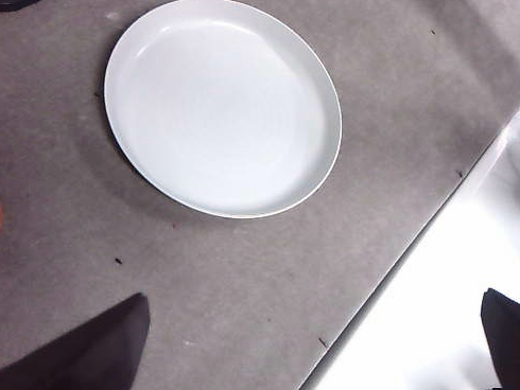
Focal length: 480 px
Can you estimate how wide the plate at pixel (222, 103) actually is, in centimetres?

It measures about 18.9 cm.

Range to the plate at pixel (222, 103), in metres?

Around 0.391 m.

